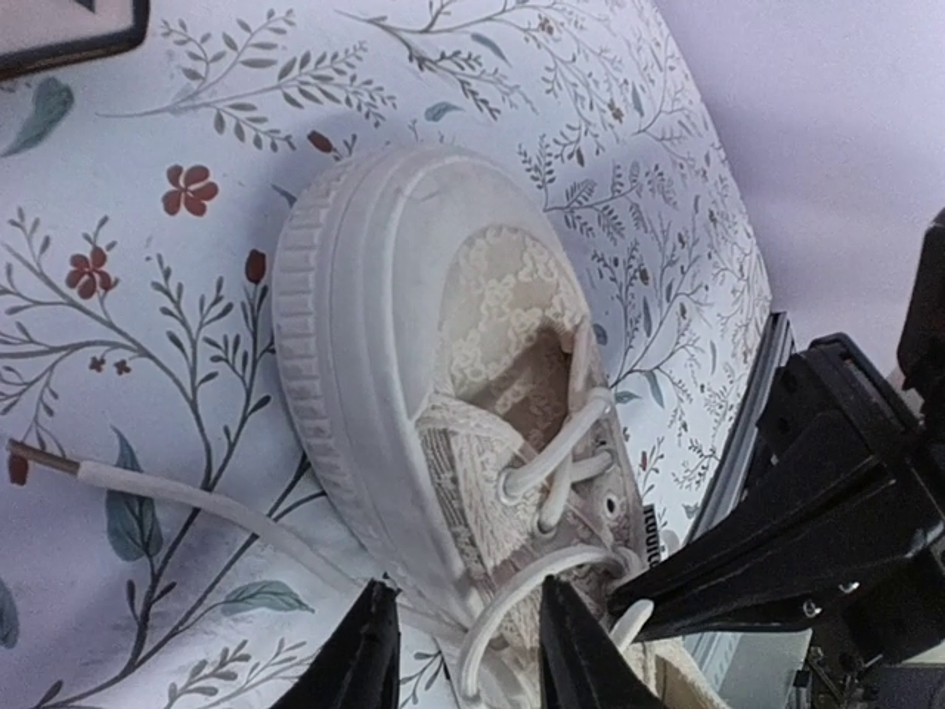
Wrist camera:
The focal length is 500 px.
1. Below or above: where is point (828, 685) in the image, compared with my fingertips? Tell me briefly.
Point (828, 685) appears below the fingertips in the image.
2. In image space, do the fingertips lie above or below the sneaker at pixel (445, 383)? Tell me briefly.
The fingertips appear below the sneaker at pixel (445, 383) in the 2D image.
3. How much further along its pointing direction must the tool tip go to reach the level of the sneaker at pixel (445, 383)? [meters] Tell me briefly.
Approx. 0.035 meters.
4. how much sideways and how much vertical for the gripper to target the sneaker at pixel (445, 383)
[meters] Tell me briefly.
About 0.005 meters to the left and 0.032 meters up.
